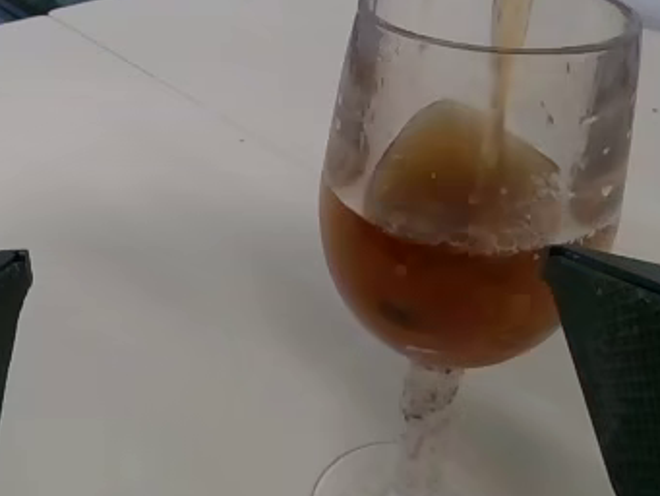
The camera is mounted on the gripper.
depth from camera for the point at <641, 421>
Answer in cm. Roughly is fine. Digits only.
9
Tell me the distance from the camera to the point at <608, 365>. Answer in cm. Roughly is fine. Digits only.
10
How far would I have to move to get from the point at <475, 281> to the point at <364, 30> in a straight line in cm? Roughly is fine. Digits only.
6
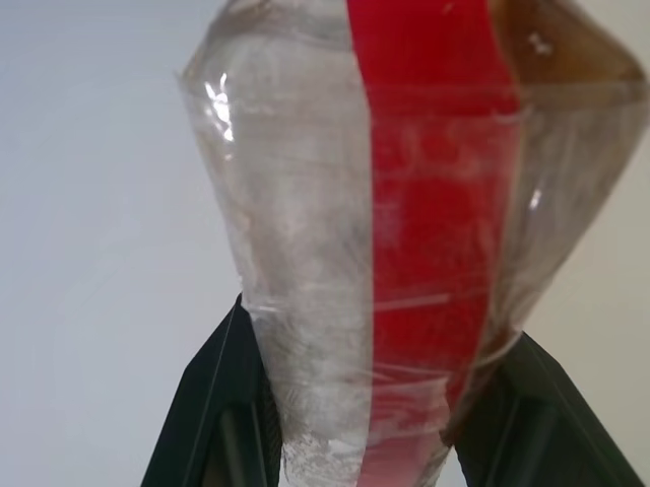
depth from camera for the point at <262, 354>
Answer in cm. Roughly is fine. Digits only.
7
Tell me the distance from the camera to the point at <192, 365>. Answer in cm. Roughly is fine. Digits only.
7
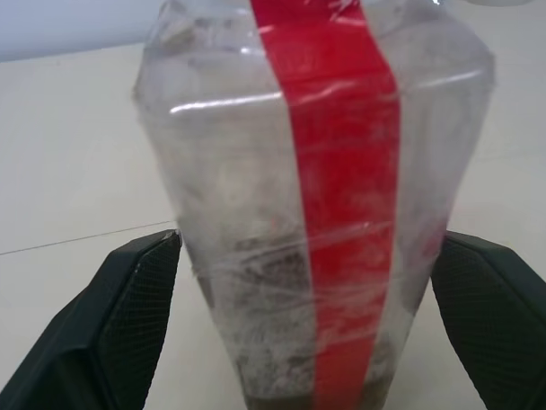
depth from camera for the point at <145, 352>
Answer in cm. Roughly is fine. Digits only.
7
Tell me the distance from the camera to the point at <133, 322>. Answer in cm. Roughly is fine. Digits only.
7
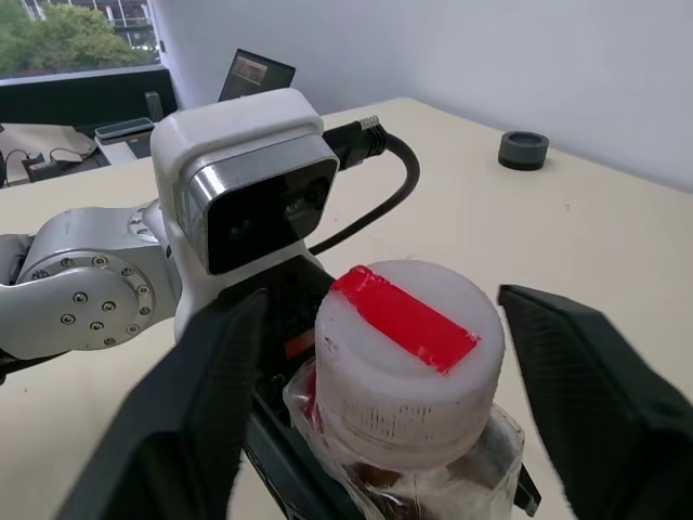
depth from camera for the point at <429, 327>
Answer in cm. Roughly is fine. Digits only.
9
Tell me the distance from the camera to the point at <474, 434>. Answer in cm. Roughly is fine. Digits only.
9
